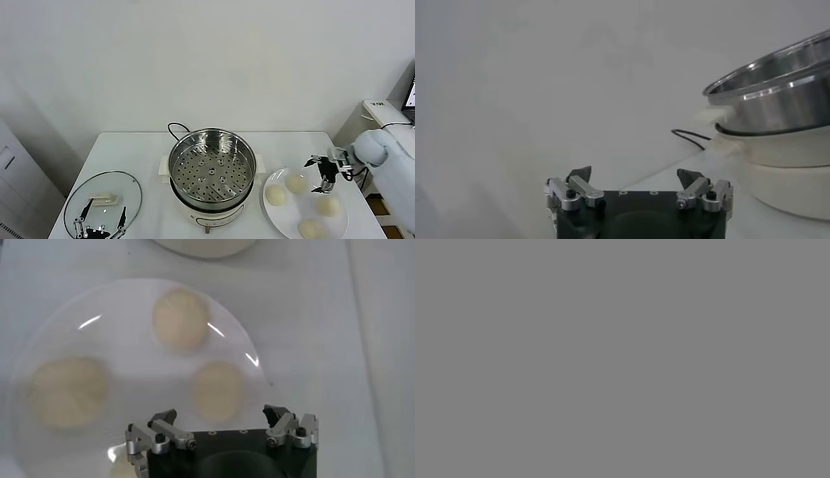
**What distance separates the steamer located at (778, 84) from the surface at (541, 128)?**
57.5 cm.

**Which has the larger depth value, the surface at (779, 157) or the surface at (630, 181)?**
The surface at (630, 181).

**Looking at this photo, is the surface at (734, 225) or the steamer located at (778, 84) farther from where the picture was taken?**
The surface at (734, 225).

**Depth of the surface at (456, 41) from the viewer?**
58.1 cm.

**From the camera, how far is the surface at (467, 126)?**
60.7 cm.

